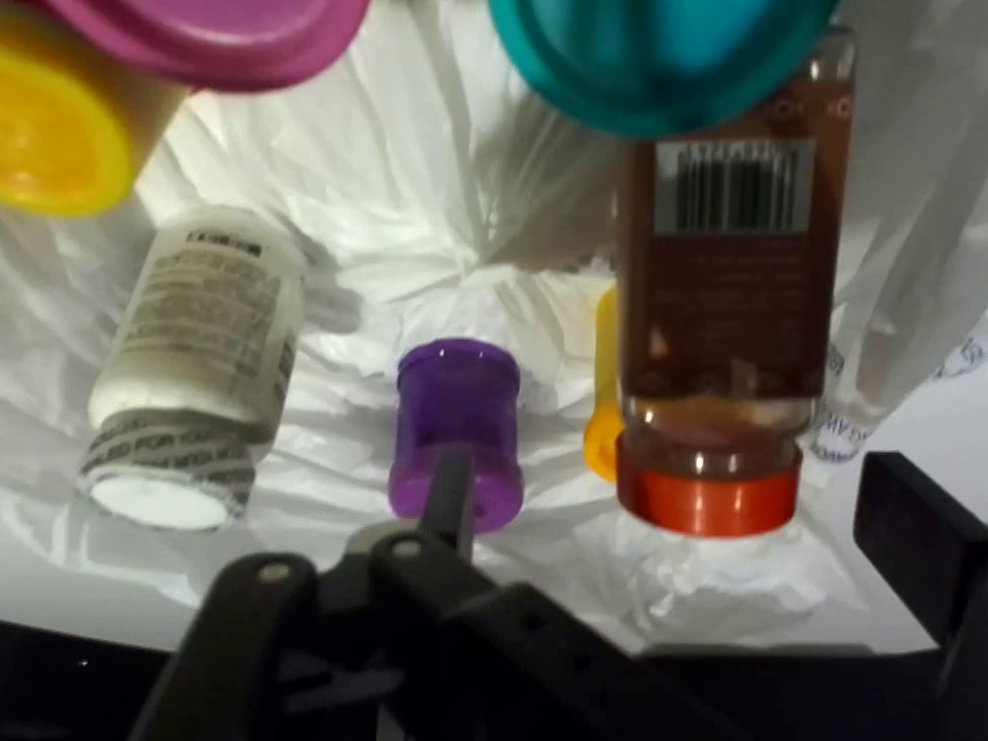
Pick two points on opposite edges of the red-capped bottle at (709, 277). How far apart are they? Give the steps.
True size ≈ 4.4 cm
Opposite edges: (618, 268), (833, 290)
Size in the image = √((833 - 618)² + (290 - 268)²) = 216 px
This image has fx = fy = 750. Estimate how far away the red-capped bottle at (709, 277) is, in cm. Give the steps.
Distance from the camera = focal length · true size / size in the image = 750 · 4.4 / 216 = 15.3 cm
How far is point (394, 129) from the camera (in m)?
0.188
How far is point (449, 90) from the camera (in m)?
0.179
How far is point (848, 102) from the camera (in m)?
0.143
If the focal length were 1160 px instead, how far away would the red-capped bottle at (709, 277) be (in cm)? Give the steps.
Distance from the camera = focal length · true size / size in the image = 1160 · 4.4 / 216 = 23.6 cm
